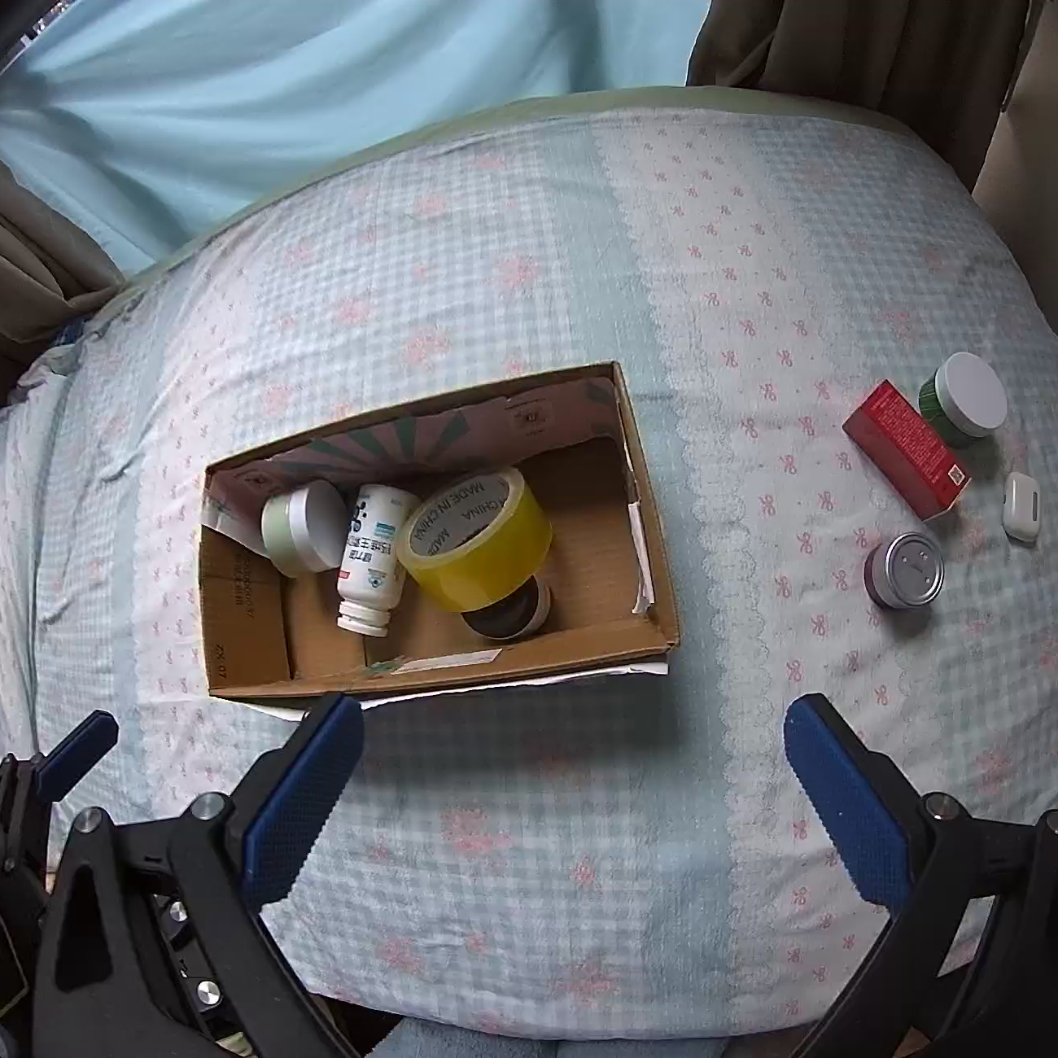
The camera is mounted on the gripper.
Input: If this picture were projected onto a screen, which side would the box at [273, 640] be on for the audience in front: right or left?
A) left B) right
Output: A
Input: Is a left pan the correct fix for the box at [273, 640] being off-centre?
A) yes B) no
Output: A
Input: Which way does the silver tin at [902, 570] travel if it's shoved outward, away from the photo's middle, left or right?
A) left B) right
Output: B
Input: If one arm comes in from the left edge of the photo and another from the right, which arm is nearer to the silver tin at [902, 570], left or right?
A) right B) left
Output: A
